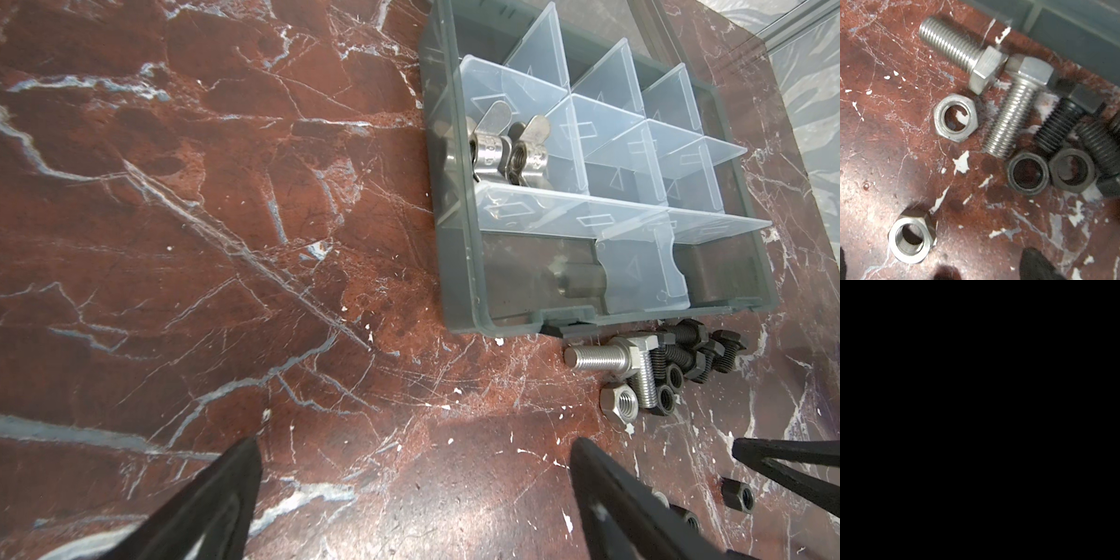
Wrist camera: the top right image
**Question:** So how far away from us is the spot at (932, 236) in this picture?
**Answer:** about 137 mm

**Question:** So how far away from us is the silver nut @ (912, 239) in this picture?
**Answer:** about 146 mm

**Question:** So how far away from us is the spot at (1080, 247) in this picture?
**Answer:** about 149 mm

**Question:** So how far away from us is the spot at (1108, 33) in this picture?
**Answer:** about 98 mm

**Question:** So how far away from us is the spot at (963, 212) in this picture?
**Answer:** about 147 mm

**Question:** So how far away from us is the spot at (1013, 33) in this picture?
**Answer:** about 144 mm

